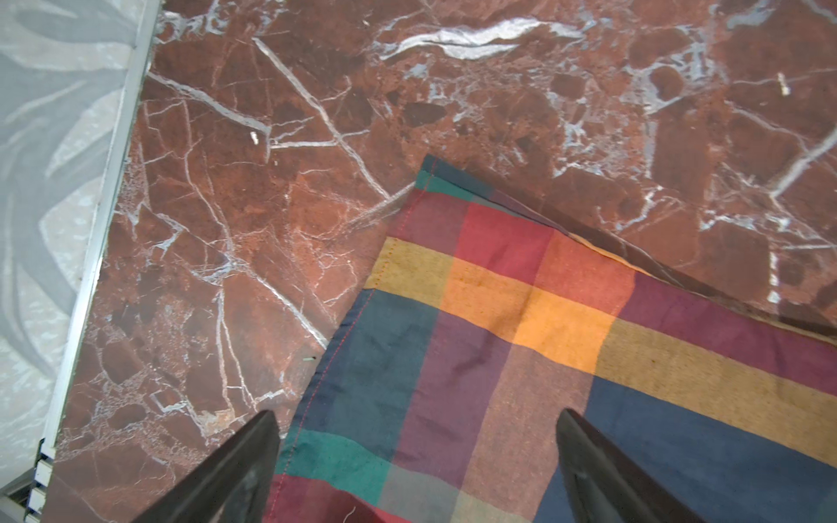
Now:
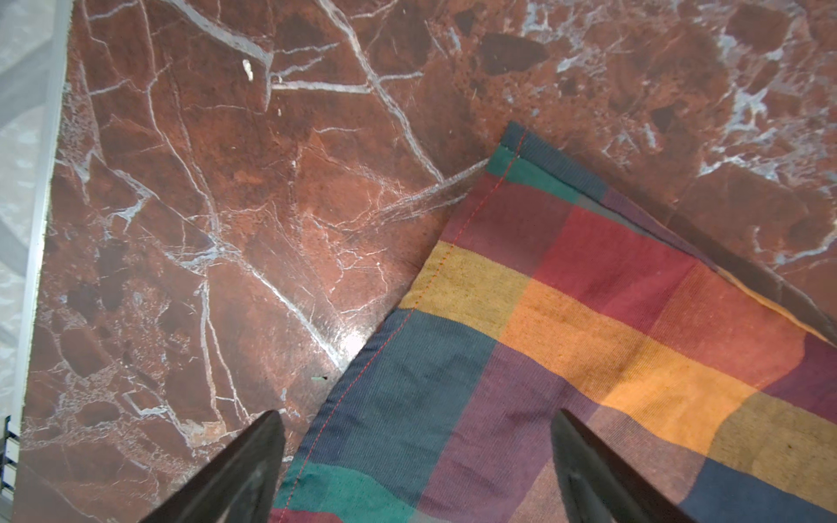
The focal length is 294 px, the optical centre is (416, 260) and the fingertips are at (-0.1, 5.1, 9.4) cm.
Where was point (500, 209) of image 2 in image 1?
[425, 210]
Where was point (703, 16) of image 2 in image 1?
[535, 82]
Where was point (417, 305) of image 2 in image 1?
[377, 285]
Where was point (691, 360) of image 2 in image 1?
[562, 298]
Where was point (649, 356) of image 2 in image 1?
[535, 299]
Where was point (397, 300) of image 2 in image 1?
[362, 285]
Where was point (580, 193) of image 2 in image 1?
[474, 194]
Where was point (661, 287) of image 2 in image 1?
[535, 250]
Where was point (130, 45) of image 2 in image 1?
[174, 129]
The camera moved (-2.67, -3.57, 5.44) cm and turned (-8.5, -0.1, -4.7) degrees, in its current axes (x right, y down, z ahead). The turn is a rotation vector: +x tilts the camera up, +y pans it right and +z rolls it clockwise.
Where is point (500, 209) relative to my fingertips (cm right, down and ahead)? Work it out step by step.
Match in image 1: (425, 210)
Lens distortion: small
With the camera's turn undone = (425, 210) rotated by (8.5, 0.1, 4.7) degrees = (432, 165)
Disparity in x = 432 - 500 = -68 px
Pixels from centre = 432 - 416 = 16 px
Depth = (focal length * move right - pixels from centre * move ahead) / disparity = (294 * (-2.67) - 16 * 5.44) / (-68) = (-784.98 - 87.04) / (-68) = -872.02 / (-68) = 12.8 cm
Right of the camera = (x - centre x) * depth / focal length = (500 - 416) * 12.8 / 294 = 3.7 cm
Down from the camera = (y - centre y) * depth / focal length = (209 - 260) * 12.8 / 294 = -2.2 cm
Offset = (right, down, depth) - fingertips = (3.7, -2.2, 12.8) - (-0.1, 5.1, 9.4) = (3.8, -7.3, 3.4) cm
Between the fingers? no
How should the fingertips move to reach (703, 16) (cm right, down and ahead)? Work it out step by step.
Match in image 1: (535, 82)
Lens distortion: small
With the camera's turn undone = (535, 82) rotated by (8.5, 0.1, 4.7) degrees = (566, 28)
Disparity in x = 566 - 703 = -137 px
Pixels from centre = 566 - 416 = 150 px
Depth = (focal length * move right - pixels from centre * move ahead) / disparity = (294 * (-2.67) - 150 * 5.44) / (-137) = (-784.98 - 816) / (-137) = -1600.98 / (-137) = 11.7 cm
Right of the camera ~ 11.4 cm
Down from the camera ~ -9.1 cm
Offset = (right, down, depth) - fingertips = (11.4, -9.1, 11.7) - (-0.1, 5.1, 9.4) = (11.5, -14.2, 2.3) cm
Between the fingers? no
